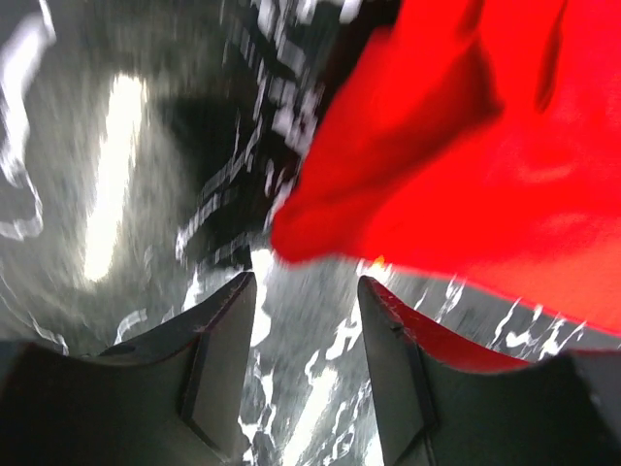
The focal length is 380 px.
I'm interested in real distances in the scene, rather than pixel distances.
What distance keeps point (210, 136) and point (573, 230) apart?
0.505 feet

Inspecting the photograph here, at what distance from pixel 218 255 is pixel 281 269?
1.07 inches

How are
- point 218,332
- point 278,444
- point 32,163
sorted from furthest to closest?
point 278,444
point 32,163
point 218,332

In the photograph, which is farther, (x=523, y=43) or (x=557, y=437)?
(x=523, y=43)

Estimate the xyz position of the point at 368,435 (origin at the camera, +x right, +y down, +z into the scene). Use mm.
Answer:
(34, 119, 226)

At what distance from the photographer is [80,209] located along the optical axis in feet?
0.43

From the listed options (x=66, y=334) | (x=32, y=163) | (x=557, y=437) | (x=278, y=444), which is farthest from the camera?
(x=278, y=444)

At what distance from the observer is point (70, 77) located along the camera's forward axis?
0.376 feet

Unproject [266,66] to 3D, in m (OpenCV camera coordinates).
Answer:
(-0.015, -0.057, 0.126)

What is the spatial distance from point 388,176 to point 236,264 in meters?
0.07

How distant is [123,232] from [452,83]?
0.13 meters

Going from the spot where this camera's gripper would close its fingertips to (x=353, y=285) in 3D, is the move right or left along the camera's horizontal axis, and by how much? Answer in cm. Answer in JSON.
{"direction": "right", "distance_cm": 2.1}

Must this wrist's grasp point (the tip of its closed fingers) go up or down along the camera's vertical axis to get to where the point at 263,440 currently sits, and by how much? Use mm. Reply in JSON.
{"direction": "down", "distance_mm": 93}

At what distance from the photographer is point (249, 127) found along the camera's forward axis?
0.438ft

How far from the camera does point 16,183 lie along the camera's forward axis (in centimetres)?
12.4

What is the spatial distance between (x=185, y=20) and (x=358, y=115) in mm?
63

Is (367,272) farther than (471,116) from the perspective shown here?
Yes

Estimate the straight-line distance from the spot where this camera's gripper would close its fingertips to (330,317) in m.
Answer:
0.04

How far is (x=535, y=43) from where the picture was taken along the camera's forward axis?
131 millimetres

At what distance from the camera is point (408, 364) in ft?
0.26

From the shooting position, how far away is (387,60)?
0.13 m

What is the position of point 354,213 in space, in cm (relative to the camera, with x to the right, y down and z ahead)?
(1.6, -0.9, 14.2)

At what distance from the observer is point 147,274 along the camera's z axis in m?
0.15

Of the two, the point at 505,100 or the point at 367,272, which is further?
the point at 367,272

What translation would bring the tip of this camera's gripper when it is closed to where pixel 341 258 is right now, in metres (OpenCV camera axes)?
(0.015, -0.010, 0.017)

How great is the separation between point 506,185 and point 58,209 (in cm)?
16.5

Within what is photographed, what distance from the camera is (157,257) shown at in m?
0.15
